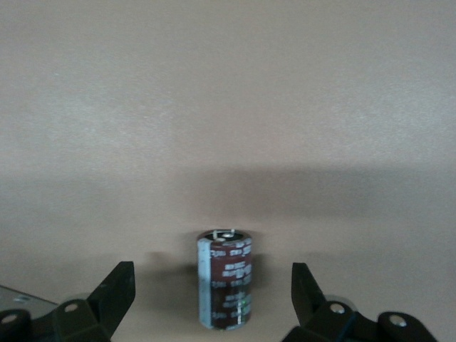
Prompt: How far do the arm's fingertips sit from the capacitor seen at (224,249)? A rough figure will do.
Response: 4 centimeters.

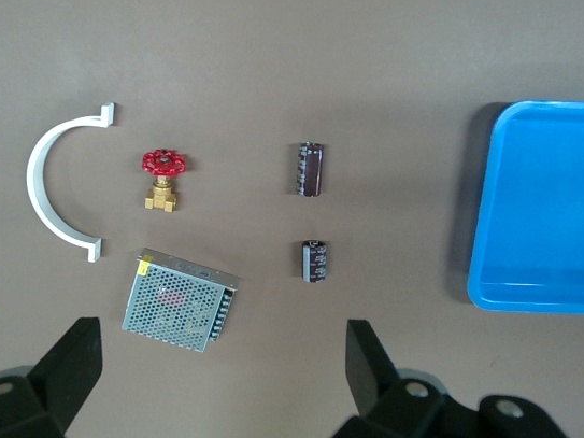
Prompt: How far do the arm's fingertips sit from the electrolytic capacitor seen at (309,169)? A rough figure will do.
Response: 35 centimeters.

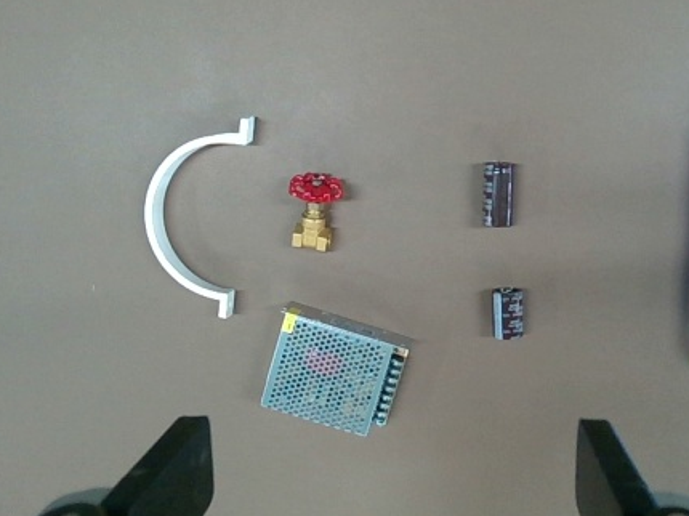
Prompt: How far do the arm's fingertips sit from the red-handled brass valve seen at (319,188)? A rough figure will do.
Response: 44 centimeters.

